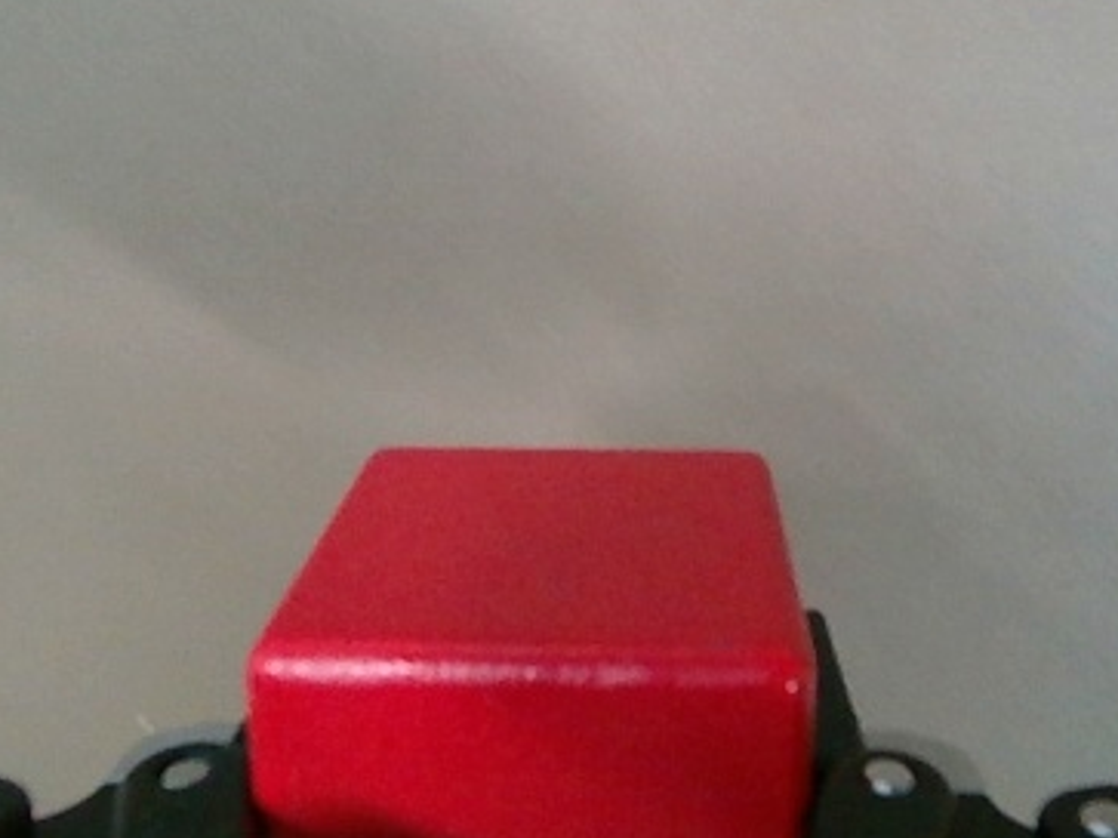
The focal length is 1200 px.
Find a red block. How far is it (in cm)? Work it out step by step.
Location: (534, 657)
Edge pixels: (251, 722), (811, 722)
Size in pixels = 811 - 251 = 560 px
Real size ≈ 5.0 cm
Distance = focal length · real size / size in pixels = 1200 · 5.0 / 560 = 10.7 cm
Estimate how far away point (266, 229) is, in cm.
24.5
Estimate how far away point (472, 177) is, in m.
0.238
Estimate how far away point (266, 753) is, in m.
0.106
